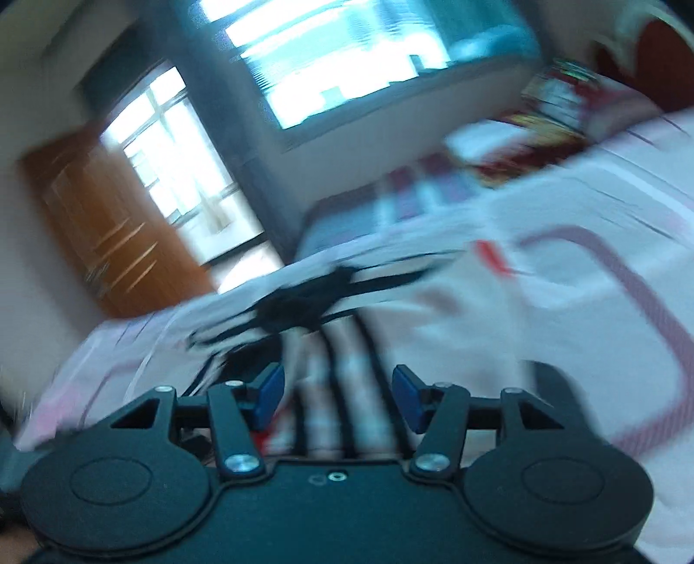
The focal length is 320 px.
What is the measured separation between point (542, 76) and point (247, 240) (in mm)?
3071

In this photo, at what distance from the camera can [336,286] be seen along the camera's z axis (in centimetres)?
39.9

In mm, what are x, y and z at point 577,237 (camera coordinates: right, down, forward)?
(243, -63, 271)

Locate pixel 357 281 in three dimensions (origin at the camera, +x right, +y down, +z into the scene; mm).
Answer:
(14, -19, 390)

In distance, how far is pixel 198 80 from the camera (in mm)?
1381

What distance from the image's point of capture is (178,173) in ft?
10.176

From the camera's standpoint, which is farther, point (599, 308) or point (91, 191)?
point (91, 191)

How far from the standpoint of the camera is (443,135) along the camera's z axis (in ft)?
5.432

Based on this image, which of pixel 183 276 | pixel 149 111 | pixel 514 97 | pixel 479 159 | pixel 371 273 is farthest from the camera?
pixel 149 111

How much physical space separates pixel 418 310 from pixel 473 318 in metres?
0.057

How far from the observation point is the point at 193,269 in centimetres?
227.7

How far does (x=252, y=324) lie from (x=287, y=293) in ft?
0.217

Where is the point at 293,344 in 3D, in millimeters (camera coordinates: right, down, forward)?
(-54, 49, 328)

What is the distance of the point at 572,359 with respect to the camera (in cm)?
18.6

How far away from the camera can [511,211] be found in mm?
366

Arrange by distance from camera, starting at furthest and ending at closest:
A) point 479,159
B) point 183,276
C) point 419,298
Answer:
point 183,276 → point 479,159 → point 419,298

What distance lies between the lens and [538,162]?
3.353 feet

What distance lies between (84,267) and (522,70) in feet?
9.411

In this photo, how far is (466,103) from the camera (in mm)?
1533

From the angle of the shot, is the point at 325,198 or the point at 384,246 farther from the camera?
the point at 325,198

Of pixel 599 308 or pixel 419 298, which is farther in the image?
pixel 419 298

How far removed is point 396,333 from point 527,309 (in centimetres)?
11.9

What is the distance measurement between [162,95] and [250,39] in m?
1.953
